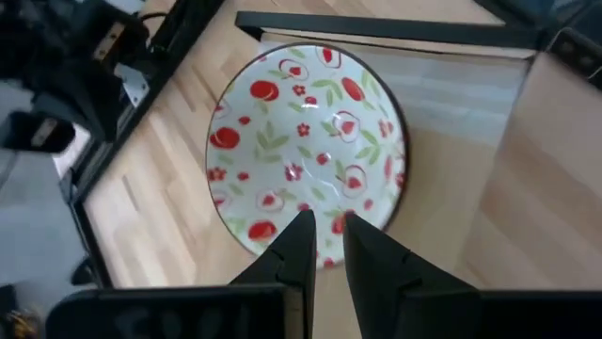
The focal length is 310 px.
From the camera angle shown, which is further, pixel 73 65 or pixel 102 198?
pixel 102 198

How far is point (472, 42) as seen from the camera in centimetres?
15.8

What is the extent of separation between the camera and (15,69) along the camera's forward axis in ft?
0.93

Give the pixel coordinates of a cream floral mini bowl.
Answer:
(306,152)

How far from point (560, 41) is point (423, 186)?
190 mm

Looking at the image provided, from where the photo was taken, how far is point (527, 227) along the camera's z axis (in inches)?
11.31

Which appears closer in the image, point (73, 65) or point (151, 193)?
point (73, 65)

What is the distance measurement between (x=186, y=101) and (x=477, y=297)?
55.2 cm

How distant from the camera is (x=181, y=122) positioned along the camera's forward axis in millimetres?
526

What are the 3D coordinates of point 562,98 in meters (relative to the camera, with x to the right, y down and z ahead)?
(0.243, -0.070, 0.282)

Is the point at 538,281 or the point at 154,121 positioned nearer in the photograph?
the point at 538,281

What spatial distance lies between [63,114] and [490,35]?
0.37 meters

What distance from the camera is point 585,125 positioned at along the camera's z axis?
27.3cm

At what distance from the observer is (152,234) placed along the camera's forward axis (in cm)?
54.0

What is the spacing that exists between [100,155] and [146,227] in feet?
0.62

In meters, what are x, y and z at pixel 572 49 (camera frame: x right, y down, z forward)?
(0.222, -0.102, 0.250)

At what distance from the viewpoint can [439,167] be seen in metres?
0.19

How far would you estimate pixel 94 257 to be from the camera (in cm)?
59.8
